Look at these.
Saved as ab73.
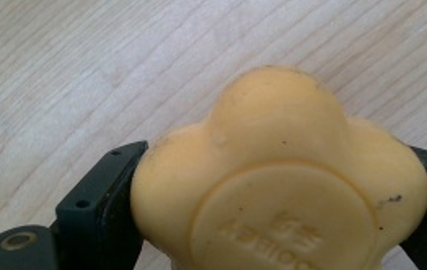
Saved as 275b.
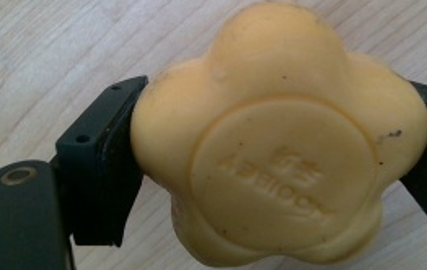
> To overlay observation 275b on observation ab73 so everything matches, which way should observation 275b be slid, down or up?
Down.
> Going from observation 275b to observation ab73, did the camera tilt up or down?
Up.
